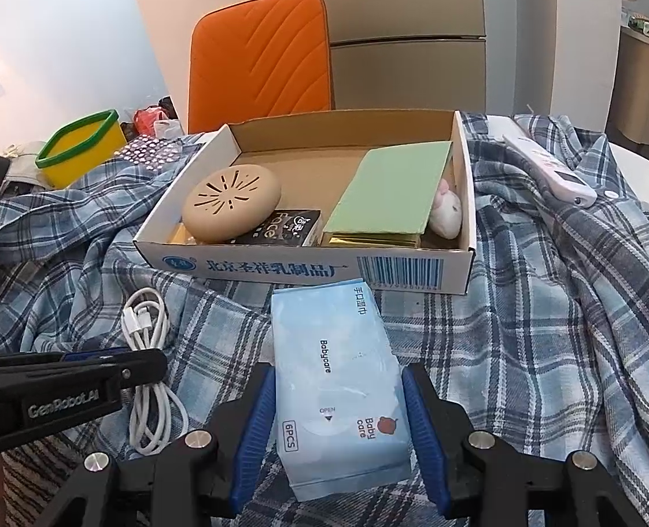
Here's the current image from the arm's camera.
[request] Is the light blue wipes pack at (340, 382) farther from the camera than the round beige disc at (231, 203), or is it the other way around?
[reply] round beige disc
[request] How far is the yellow basket at (80, 145) away from pixel (206, 279), in metres? Leave out the unit.
[reply] 0.309
[request] Can you measure pixel (520, 130) to pixel (309, 331), in metres? Leave out the unit.
[reply] 0.363
